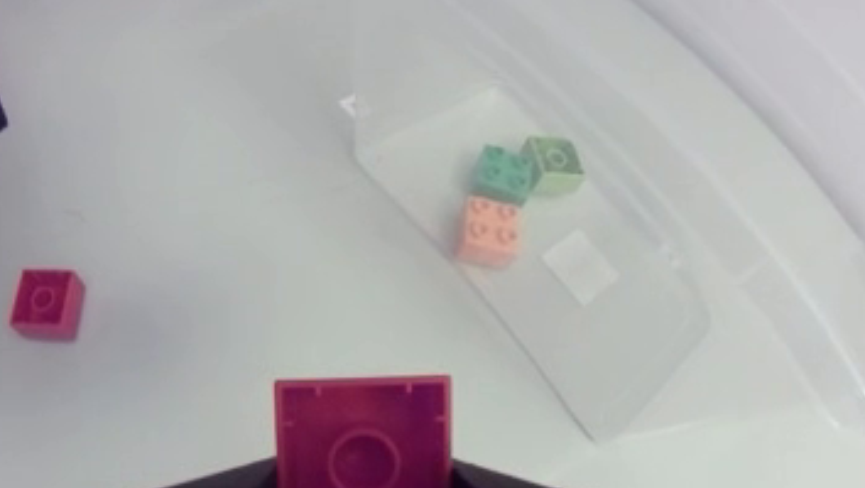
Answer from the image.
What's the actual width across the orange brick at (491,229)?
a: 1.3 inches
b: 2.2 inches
a: 1.3 inches
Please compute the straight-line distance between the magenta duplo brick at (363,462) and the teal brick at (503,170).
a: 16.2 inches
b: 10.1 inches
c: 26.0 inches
b: 10.1 inches
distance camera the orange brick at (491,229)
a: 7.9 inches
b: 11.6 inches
b: 11.6 inches
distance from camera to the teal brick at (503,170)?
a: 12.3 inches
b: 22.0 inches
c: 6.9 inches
a: 12.3 inches
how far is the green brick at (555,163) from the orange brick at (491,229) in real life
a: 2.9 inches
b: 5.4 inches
a: 2.9 inches
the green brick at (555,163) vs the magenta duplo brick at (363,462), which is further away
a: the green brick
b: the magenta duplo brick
a: the green brick
